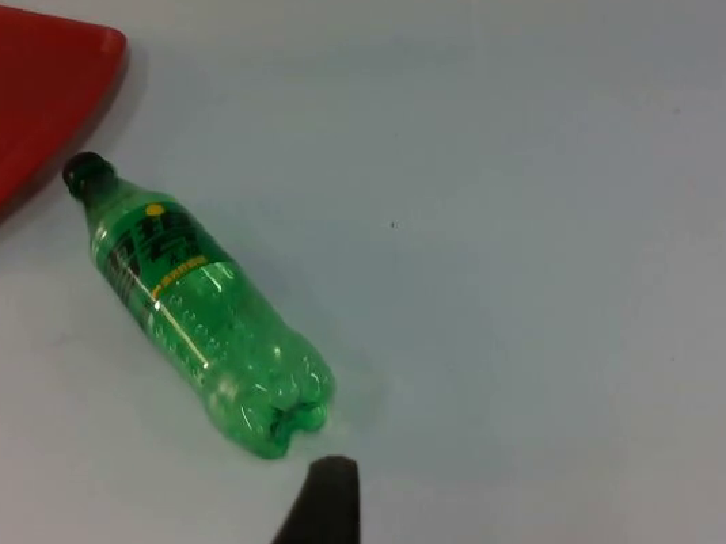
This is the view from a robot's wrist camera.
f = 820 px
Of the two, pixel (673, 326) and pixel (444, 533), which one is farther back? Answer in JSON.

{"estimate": "pixel (673, 326)"}

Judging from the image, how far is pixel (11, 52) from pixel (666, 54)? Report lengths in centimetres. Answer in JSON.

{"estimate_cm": 51.0}

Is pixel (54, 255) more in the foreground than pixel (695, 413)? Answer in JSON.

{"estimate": false}

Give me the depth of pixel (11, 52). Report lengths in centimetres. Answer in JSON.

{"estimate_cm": 65.8}

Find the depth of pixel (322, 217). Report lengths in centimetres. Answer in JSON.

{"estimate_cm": 54.4}

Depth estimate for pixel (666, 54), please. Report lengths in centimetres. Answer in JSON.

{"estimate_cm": 64.5}

